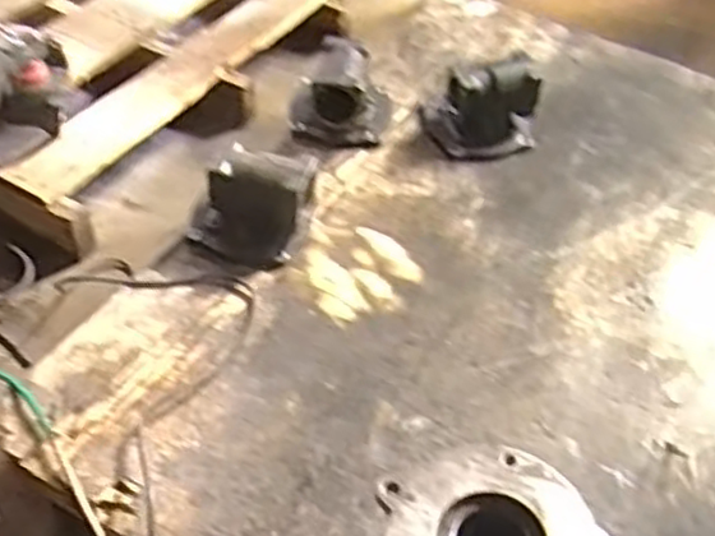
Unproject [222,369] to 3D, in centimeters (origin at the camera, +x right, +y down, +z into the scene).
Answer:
(-15.4, 11.6, 96.5)

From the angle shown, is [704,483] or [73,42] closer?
[704,483]

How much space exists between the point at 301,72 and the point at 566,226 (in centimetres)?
64.8

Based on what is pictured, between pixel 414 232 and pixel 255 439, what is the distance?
383mm

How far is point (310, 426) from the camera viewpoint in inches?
36.18

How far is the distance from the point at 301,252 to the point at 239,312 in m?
0.13

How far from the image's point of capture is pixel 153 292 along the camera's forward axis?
1.04 m

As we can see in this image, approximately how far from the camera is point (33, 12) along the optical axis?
5.109ft

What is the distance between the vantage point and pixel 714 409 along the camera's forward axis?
982mm

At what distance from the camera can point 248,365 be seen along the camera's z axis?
0.97m

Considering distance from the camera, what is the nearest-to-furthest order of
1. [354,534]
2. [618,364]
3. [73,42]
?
[354,534], [618,364], [73,42]

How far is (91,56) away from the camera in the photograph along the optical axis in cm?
146.6

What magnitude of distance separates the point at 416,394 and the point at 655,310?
1.179 ft

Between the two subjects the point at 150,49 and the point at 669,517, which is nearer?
the point at 669,517

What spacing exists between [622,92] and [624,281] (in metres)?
0.46

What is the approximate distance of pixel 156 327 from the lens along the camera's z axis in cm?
100.0

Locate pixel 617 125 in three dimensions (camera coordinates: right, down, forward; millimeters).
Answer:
(430, -236, 1375)

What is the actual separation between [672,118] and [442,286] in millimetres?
610

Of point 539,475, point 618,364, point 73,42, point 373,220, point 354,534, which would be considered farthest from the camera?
point 73,42

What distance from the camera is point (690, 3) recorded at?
210.8 cm

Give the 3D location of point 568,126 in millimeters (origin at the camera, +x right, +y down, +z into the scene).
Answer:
(341, -228, 1343)

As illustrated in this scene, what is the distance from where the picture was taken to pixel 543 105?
136.2 cm

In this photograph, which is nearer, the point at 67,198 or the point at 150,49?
the point at 67,198
